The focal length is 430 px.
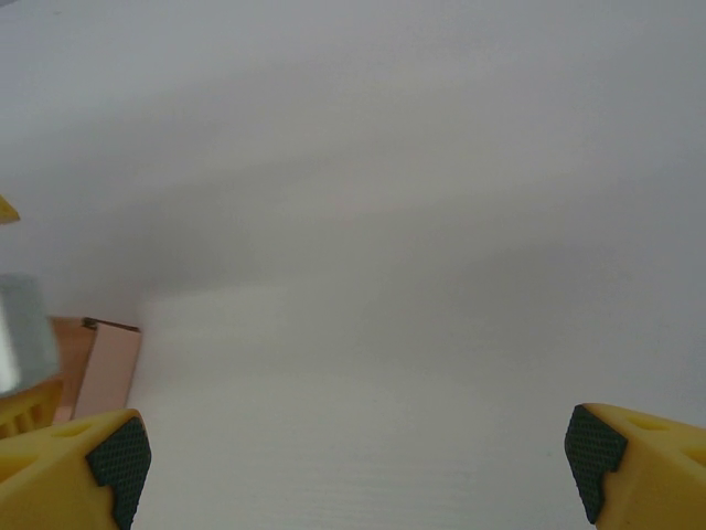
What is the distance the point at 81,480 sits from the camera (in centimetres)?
7.3

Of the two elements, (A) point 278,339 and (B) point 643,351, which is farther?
(A) point 278,339

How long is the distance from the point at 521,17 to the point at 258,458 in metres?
0.303

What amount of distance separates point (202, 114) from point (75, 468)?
0.310m

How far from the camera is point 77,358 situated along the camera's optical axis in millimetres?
236

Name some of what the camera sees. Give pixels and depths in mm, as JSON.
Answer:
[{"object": "pink box", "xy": [105, 370], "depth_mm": 248}]

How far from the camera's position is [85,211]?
1.097 feet

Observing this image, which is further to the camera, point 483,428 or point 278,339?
point 278,339

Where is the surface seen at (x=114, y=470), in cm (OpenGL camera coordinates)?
(-4.7, -4.0, -8.2)

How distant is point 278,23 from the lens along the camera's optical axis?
0.341m

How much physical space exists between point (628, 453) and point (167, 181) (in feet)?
1.056

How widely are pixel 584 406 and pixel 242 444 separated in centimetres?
18.7

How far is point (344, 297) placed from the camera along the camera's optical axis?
0.243 metres

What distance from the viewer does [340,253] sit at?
254 millimetres

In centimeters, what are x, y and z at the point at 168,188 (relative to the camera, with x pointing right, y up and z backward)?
(-13.8, 5.6, -31.6)

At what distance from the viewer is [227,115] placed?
32.4 centimetres

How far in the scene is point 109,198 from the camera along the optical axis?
332 mm

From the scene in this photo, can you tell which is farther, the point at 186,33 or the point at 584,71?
the point at 186,33
